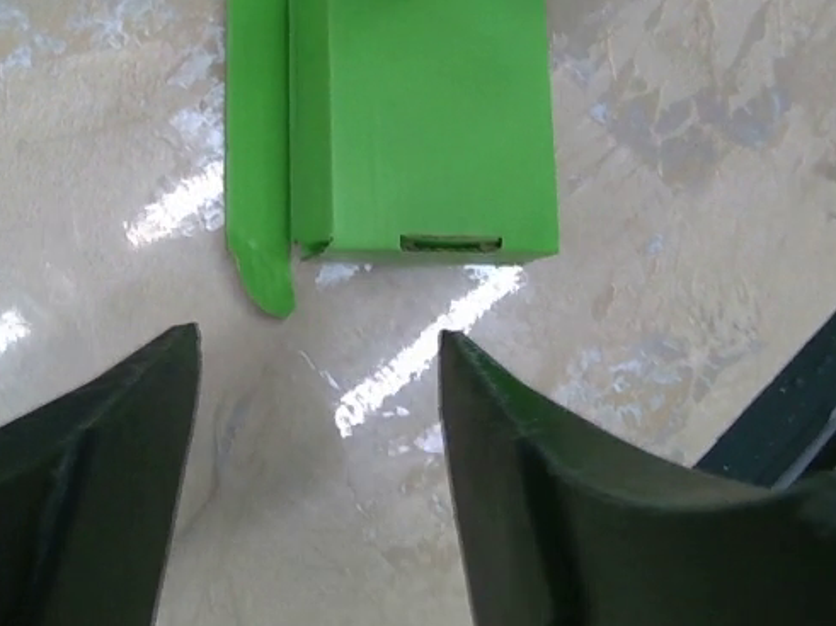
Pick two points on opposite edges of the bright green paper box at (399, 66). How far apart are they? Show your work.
Physical size ≈ 10.3 cm
Endpoints: (229, 75), (547, 59)
Size in pixels = √((547 − 229)² + (75 − 59)²) = 318 px
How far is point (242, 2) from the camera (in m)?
0.218
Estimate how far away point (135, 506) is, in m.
0.102
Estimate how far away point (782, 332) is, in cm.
25.7
